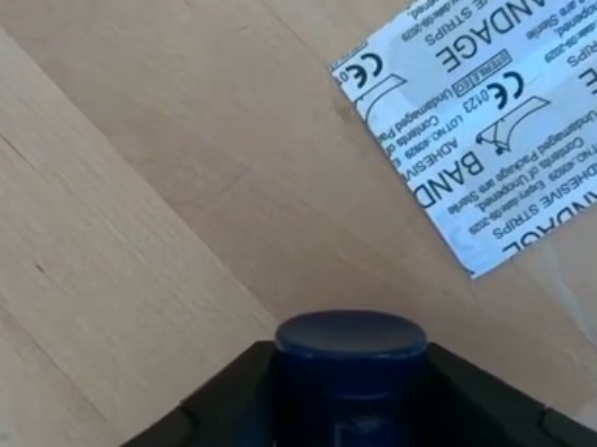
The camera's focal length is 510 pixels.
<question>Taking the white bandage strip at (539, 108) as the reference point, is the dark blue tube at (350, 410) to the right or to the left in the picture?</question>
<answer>Left</answer>
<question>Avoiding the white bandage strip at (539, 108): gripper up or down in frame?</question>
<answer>Down</answer>
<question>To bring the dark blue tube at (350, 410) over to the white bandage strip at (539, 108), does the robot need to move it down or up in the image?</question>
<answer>Up</answer>
